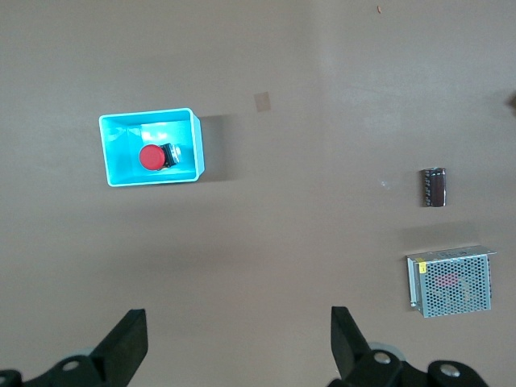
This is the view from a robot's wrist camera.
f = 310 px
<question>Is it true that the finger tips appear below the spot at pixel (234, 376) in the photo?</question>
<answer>no</answer>
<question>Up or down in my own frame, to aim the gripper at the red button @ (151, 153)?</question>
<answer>up</answer>
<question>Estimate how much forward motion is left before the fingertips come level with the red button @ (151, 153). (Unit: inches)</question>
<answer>approximately 12.1 in</answer>
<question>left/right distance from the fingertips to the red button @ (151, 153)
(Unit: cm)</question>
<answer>15.2 cm to the left</answer>
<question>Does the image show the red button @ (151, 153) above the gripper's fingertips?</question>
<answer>yes</answer>
